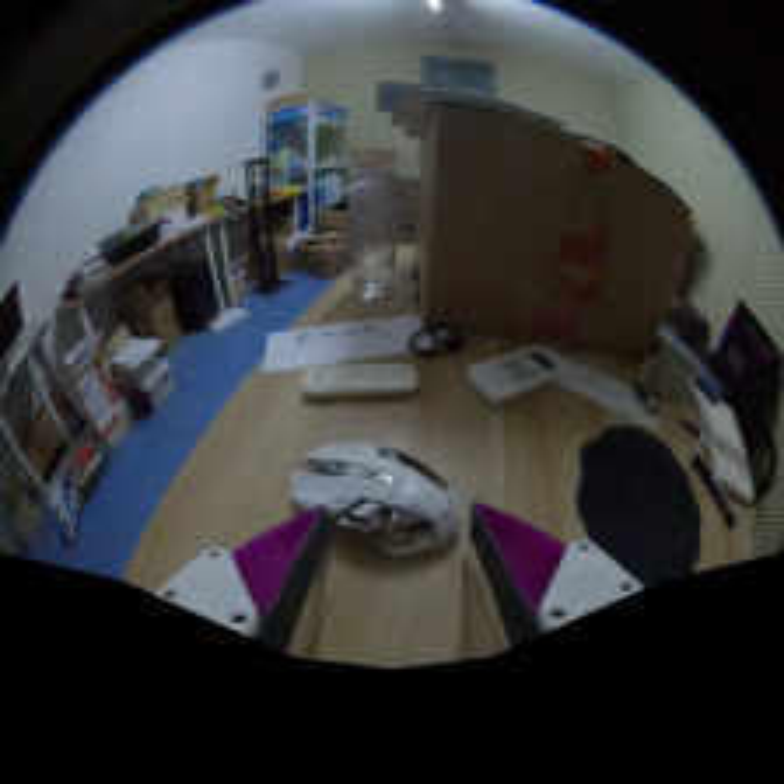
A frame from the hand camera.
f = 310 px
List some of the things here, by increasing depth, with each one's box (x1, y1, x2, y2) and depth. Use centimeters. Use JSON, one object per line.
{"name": "white computer mouse", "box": [290, 441, 462, 556], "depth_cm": 18.3}
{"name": "cardboard box", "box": [416, 102, 693, 360], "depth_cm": 30.1}
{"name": "white remote control", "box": [301, 364, 416, 396], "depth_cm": 31.2}
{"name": "white air conditioner remote", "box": [466, 346, 564, 406], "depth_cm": 31.7}
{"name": "white paper sheet", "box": [550, 350, 658, 434], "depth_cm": 35.1}
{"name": "clear plastic bottle", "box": [346, 168, 399, 301], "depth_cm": 38.0}
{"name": "white paper sheet", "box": [262, 315, 424, 374], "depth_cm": 39.2}
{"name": "white paper sheet", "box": [112, 340, 161, 371], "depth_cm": 109.7}
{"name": "cardboard box", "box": [116, 276, 182, 354], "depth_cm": 137.1}
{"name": "cardboard box", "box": [186, 175, 217, 217], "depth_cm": 154.4}
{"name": "black computer tower", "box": [172, 262, 220, 332], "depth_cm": 164.5}
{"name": "cardboard box", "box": [294, 231, 350, 280], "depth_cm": 229.4}
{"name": "cardboard box", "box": [346, 147, 399, 168], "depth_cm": 242.2}
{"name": "cardboard box", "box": [318, 210, 350, 234], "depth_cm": 265.6}

